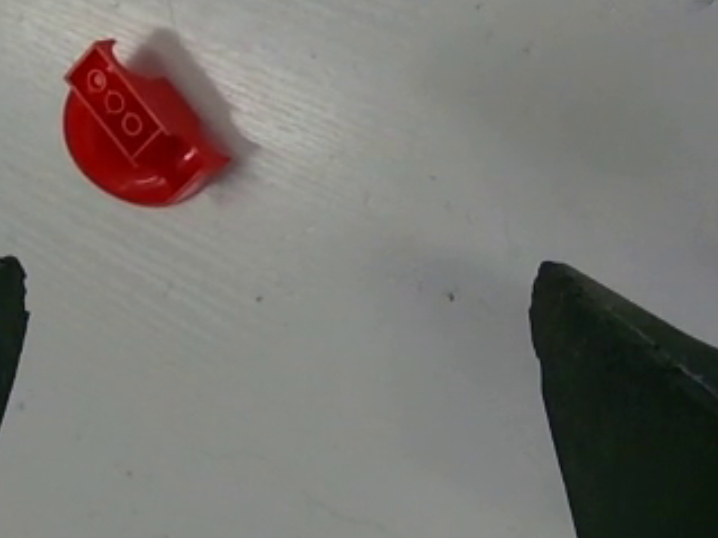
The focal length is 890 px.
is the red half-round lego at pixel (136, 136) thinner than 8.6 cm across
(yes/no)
Yes.
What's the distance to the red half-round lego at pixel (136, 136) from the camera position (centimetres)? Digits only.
25.1
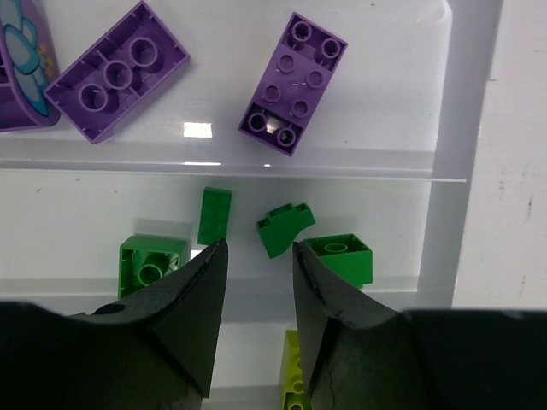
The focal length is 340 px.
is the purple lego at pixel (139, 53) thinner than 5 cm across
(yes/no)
Yes.
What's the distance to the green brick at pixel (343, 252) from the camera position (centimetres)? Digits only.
18.2
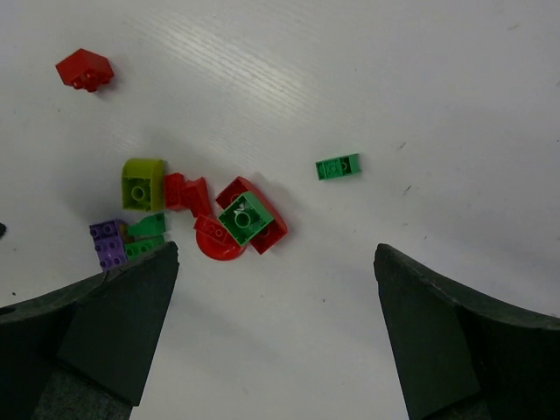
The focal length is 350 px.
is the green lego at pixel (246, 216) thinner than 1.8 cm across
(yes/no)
No.
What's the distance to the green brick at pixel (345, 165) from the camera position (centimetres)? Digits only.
27.8
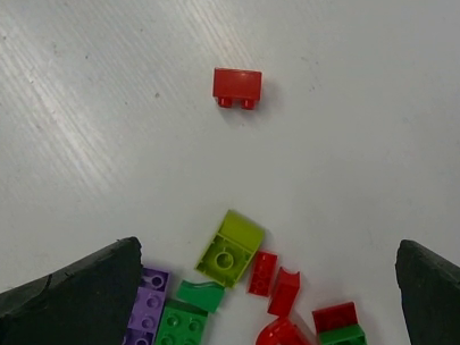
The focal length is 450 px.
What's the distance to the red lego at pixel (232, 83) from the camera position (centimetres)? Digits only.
29.5
